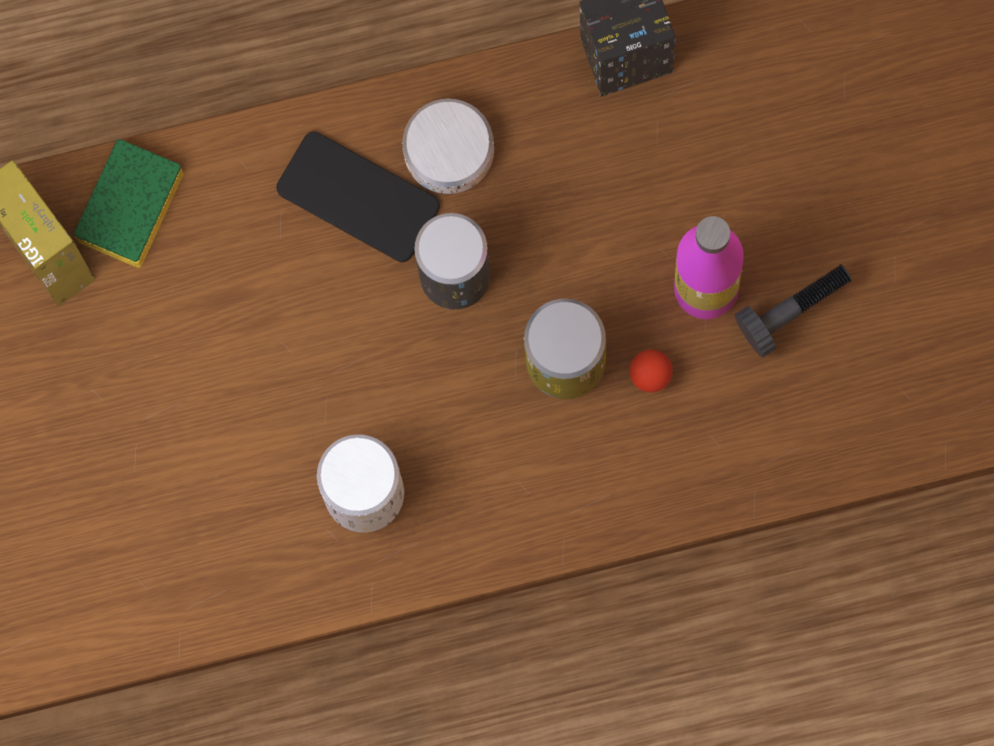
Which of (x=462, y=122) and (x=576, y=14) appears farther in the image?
(x=576, y=14)

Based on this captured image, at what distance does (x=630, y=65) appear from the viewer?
12.660ft

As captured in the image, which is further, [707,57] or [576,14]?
[576,14]

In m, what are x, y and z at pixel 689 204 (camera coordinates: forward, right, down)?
(3.912, 0.180, -0.158)

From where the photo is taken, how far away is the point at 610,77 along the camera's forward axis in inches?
152.57

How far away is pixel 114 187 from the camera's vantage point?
3.895m

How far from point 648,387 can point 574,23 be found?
3.205 ft

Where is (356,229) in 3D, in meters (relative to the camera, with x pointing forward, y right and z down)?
(3.907, -0.131, -0.134)

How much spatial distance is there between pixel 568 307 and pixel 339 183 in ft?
0.907

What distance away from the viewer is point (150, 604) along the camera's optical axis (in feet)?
12.641

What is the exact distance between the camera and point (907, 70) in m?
3.931

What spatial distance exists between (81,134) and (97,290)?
84.3 cm

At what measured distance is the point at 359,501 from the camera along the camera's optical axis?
3.755 m

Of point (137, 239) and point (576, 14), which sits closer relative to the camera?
point (137, 239)

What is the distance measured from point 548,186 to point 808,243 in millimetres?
249

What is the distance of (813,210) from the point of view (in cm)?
390.8

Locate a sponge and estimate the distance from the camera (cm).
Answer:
(128,203), 389.1 cm

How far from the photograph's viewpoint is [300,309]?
153.62 inches
